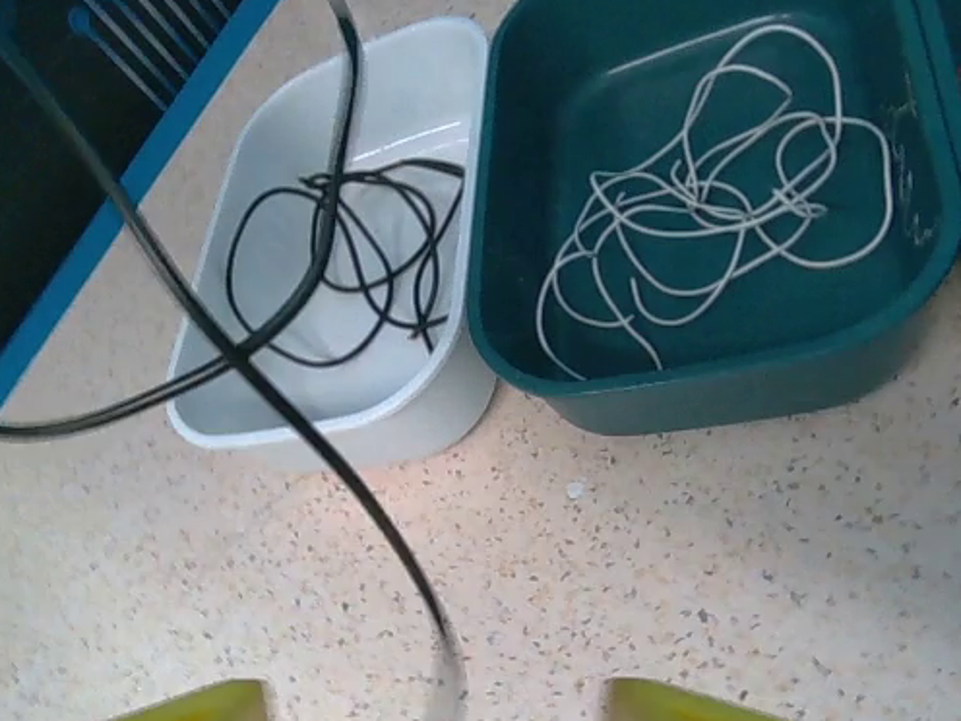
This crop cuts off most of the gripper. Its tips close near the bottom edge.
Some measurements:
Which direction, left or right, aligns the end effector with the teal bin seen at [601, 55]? right
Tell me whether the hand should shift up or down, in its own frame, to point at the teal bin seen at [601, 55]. up
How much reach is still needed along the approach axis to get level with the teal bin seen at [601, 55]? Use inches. about 14.8 inches
